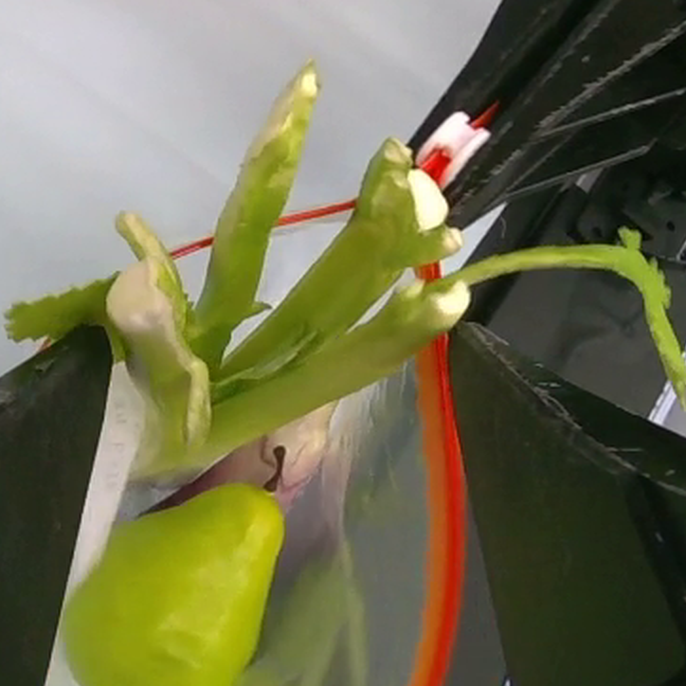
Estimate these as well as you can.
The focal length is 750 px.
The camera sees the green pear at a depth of 241 millimeters.
